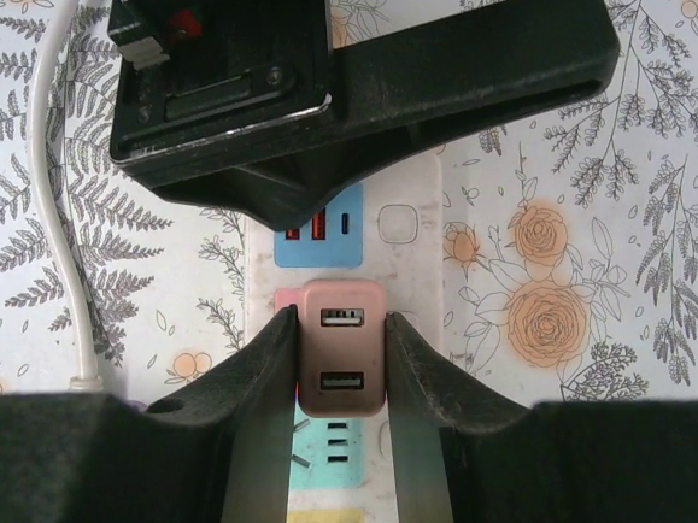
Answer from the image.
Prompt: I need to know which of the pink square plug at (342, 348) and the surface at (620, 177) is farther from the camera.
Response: surface at (620, 177)

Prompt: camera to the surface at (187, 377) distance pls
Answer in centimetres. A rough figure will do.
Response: 21

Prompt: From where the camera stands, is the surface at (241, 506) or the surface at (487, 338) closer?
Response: surface at (241, 506)

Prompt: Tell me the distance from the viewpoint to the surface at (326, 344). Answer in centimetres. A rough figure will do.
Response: 13

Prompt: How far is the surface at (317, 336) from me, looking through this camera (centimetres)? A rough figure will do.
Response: 13

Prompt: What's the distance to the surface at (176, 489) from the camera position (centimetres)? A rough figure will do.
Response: 5

